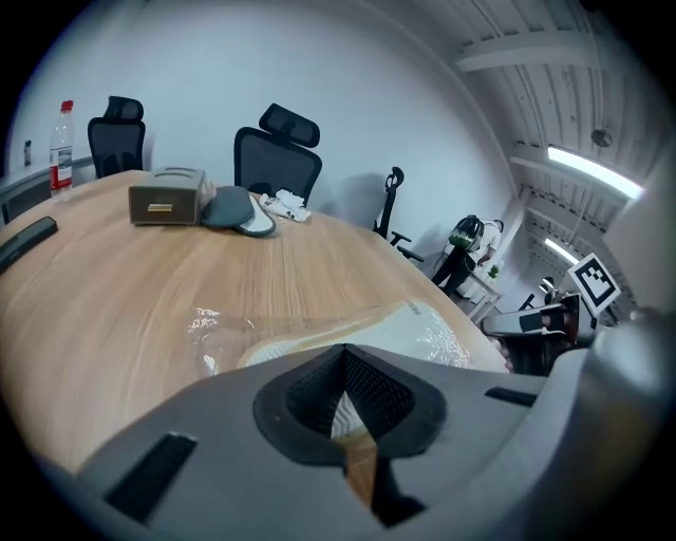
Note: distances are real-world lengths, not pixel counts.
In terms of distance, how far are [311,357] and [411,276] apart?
17.24 inches

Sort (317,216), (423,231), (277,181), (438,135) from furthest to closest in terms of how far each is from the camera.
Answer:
(423,231) > (438,135) > (277,181) > (317,216)

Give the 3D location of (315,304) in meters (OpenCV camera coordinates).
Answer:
(-0.032, 0.047, 0.203)

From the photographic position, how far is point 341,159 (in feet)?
4.035

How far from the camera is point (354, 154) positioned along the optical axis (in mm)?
1236

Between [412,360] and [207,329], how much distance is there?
0.164 meters

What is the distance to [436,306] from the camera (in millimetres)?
351

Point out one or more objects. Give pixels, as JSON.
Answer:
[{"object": "bagged slipper", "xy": [423, 333]}]

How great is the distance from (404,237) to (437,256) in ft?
3.111

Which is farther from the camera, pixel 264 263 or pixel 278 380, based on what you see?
pixel 264 263

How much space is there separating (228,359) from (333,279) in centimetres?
19.3

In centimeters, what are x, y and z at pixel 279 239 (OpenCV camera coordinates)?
(-12.5, -6.0, 31.5)

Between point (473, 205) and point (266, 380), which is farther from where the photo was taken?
point (473, 205)

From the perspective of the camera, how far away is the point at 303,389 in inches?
2.56

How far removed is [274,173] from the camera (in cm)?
76.6

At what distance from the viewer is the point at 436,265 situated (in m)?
2.221

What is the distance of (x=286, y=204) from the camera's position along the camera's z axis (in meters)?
0.444

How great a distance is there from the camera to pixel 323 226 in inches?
20.42
